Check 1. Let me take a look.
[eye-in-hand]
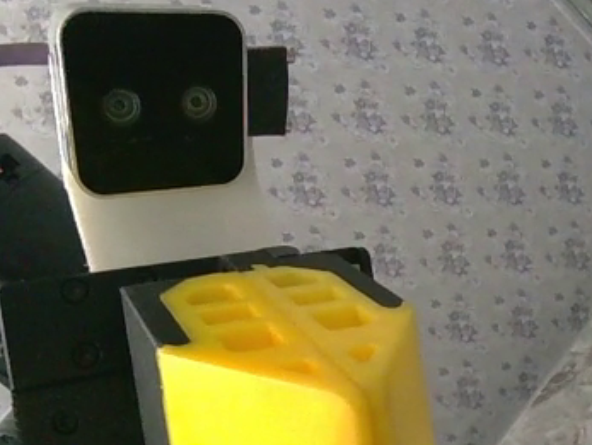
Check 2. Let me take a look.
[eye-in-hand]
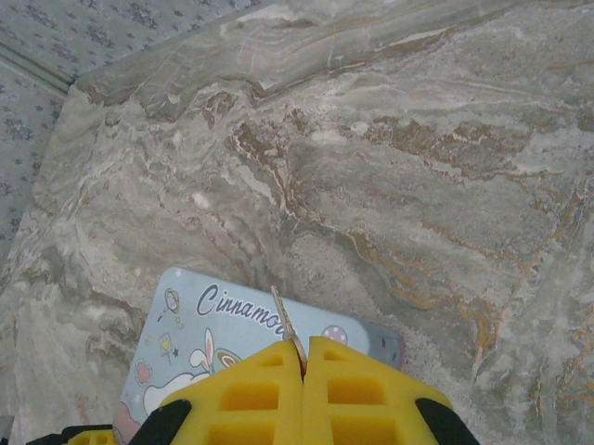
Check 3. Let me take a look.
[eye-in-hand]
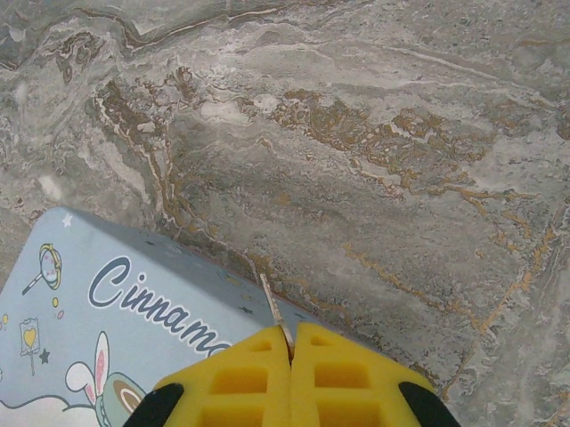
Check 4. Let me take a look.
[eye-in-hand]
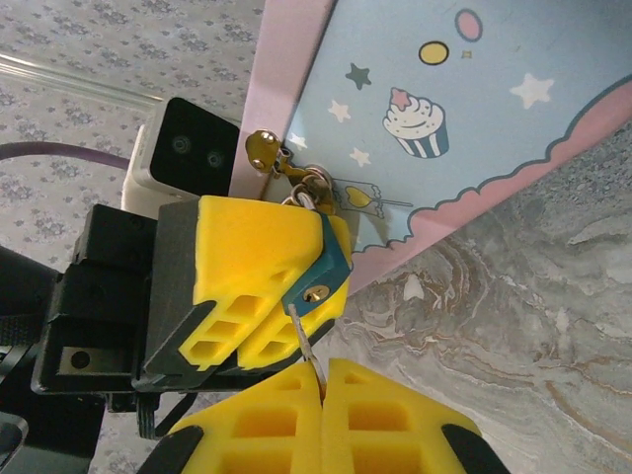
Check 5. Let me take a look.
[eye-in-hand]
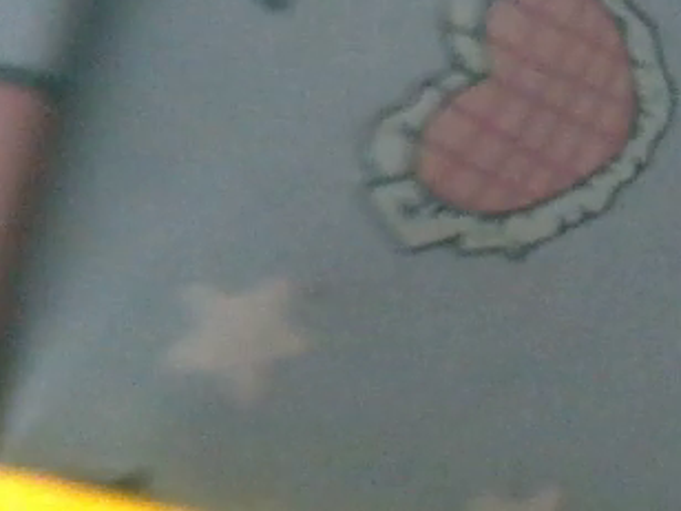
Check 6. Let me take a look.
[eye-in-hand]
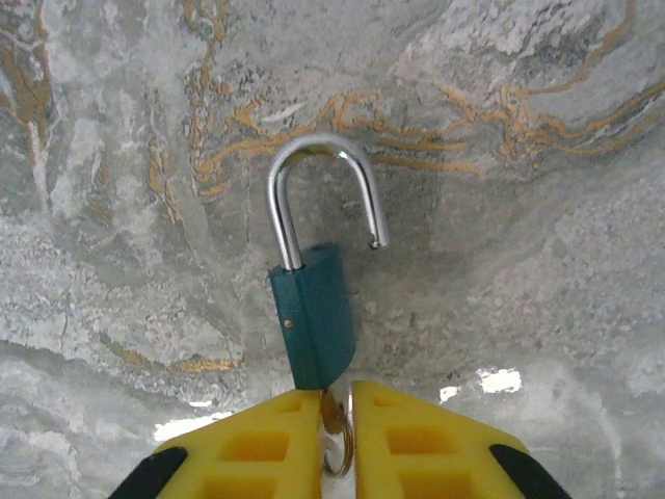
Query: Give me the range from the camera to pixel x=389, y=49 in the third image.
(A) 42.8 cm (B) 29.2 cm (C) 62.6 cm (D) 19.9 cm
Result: (D)
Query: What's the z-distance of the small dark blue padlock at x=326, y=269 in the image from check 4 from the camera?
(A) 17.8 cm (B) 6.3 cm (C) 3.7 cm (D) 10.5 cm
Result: (D)
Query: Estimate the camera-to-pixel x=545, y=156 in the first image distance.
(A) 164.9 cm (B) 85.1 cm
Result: (B)
